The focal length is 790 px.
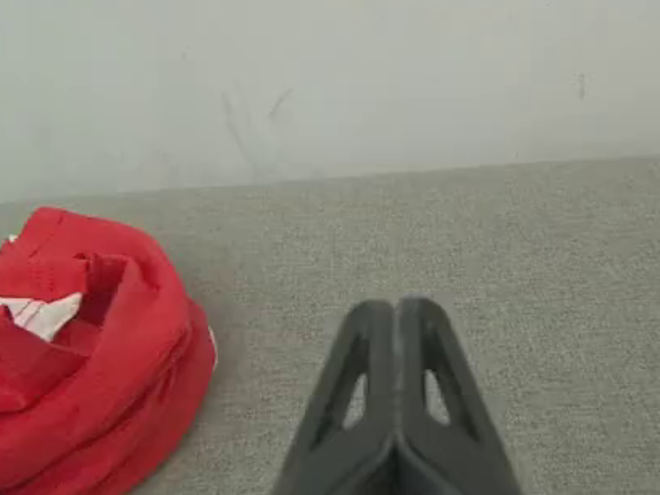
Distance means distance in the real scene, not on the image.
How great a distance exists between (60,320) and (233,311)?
83 mm

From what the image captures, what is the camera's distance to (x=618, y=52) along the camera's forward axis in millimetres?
561

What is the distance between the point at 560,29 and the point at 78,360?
42.2cm

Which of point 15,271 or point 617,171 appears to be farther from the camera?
point 617,171

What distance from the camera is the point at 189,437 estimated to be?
0.994 feet

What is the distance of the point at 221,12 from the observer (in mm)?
564

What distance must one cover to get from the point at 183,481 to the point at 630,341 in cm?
17.6

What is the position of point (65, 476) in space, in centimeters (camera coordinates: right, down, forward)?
(-8.3, 7.3, 26.8)

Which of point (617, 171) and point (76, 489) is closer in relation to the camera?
point (76, 489)

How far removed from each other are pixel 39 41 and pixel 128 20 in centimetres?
6.7

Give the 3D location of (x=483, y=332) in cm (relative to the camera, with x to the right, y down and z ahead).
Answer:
(6.3, 3.5, 32.7)

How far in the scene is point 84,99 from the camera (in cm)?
61.0

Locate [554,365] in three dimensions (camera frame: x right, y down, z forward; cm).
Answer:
(8.6, 4.6, 30.3)

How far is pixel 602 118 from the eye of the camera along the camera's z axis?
0.59 meters

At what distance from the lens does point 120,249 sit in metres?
0.37

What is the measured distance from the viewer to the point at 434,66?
22.75 inches

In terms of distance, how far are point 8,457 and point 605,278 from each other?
9.53 inches

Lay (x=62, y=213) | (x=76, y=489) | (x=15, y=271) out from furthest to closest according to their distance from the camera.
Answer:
(x=62, y=213) > (x=15, y=271) > (x=76, y=489)

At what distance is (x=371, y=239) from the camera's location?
404mm

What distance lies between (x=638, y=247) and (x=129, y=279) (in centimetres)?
22.7

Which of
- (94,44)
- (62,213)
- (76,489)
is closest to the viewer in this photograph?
(76,489)

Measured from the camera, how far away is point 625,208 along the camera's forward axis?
39.9 cm
